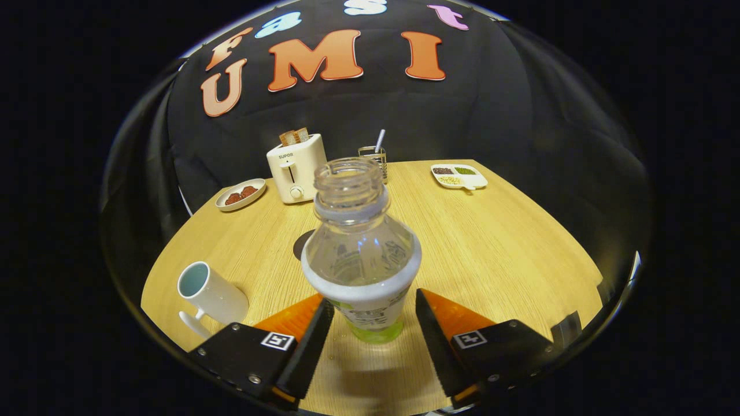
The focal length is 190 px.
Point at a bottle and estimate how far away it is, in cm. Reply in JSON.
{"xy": [361, 254], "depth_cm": 8.8}
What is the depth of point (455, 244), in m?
0.307
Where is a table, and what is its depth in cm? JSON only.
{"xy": [491, 248], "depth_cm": 28.9}
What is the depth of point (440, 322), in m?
0.092
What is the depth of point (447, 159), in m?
0.683
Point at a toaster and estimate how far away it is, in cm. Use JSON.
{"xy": [295, 167], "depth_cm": 39.5}
